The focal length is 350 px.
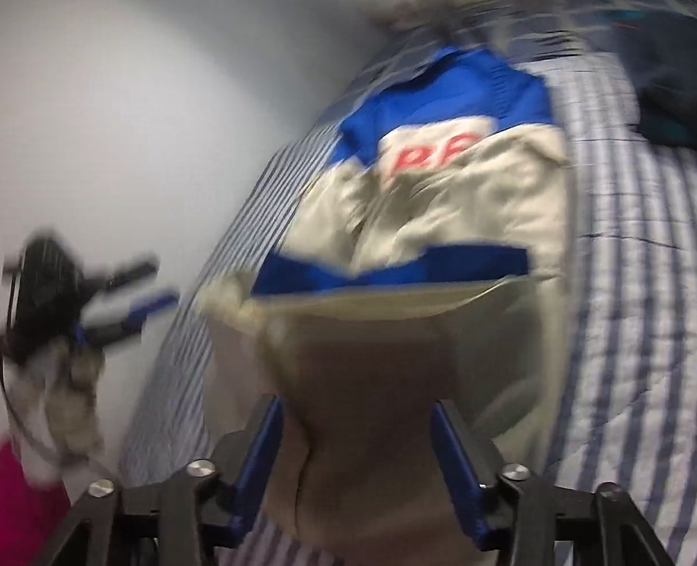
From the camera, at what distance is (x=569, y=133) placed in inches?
10.78

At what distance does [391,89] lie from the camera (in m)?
0.51

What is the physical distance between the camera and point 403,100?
0.47m

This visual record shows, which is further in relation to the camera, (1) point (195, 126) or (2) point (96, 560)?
(1) point (195, 126)

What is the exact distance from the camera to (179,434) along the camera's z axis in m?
0.39

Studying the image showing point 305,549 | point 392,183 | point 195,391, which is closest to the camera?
point 305,549

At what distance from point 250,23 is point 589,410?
990 millimetres

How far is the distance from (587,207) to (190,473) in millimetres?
285

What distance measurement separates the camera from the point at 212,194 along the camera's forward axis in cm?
69.3

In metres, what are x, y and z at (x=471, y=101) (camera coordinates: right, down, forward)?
(0.149, -0.224, 0.371)

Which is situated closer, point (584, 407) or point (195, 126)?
point (584, 407)

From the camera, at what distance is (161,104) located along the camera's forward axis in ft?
1.92

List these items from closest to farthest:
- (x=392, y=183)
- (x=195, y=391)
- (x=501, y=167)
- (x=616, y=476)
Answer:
(x=616, y=476), (x=501, y=167), (x=392, y=183), (x=195, y=391)

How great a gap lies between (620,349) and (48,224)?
76.5cm

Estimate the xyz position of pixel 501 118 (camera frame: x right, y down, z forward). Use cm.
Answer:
(16.3, -17.9, 32.5)

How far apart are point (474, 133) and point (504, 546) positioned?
0.38m

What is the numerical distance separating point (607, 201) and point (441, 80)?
1.085 ft

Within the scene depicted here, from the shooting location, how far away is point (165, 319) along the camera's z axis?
2.063ft

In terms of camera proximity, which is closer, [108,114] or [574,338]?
[574,338]

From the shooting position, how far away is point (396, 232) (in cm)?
32.1

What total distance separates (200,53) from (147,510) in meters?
0.86

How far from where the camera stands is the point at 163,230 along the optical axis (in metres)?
0.62

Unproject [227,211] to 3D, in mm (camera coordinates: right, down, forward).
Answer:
(-259, -157, 721)
